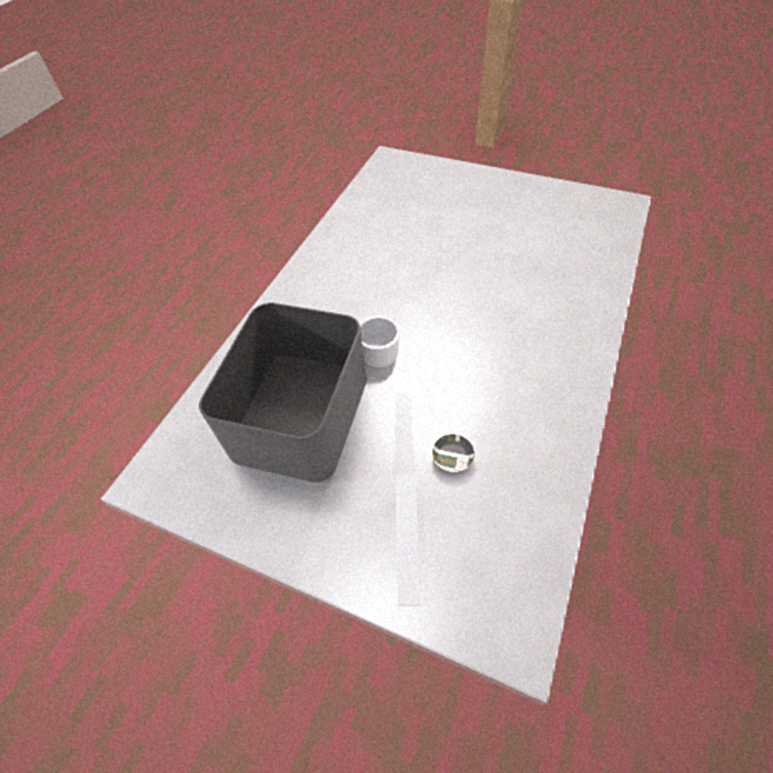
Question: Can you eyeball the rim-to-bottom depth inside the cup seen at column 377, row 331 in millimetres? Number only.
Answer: 39

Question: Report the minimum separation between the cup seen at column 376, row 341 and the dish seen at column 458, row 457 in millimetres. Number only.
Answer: 149

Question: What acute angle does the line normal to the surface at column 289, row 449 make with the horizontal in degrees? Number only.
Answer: 0

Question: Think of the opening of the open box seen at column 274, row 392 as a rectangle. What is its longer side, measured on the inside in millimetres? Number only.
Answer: 188

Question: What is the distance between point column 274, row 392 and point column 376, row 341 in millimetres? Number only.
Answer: 173

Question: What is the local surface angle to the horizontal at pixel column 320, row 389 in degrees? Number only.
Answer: 0

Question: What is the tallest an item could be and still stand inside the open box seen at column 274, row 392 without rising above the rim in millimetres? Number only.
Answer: 111

